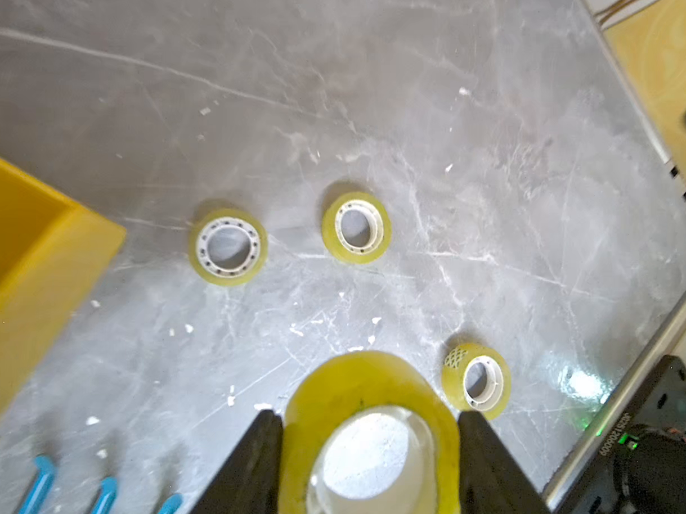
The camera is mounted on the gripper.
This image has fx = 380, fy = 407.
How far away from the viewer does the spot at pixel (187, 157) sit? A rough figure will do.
~25 cm

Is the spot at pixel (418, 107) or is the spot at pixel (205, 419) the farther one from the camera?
the spot at pixel (418, 107)

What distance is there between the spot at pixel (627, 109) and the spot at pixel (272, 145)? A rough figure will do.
~37 cm

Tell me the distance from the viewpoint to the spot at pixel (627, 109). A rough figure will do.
~37 cm

